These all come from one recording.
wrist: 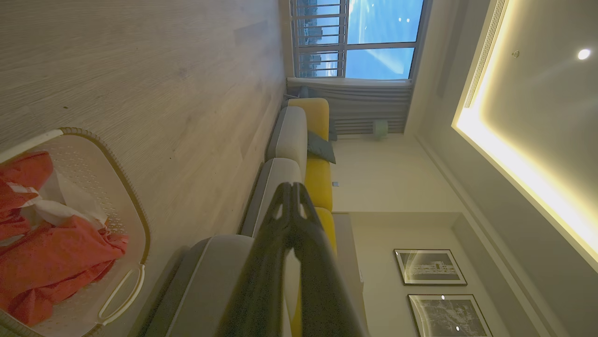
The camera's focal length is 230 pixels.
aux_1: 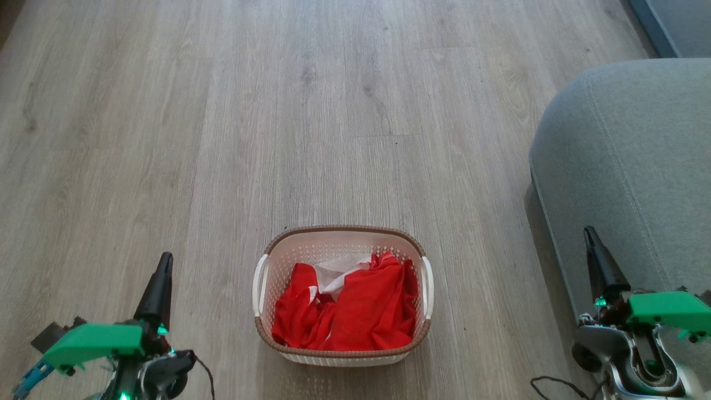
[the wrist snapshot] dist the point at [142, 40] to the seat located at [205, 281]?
0.74 meters

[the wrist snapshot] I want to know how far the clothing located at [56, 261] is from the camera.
0.32 meters

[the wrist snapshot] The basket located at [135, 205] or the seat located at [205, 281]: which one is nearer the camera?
The basket

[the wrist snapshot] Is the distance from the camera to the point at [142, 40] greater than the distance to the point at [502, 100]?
No

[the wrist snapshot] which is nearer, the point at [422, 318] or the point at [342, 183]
The point at [422, 318]

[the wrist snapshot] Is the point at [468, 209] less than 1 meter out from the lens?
No

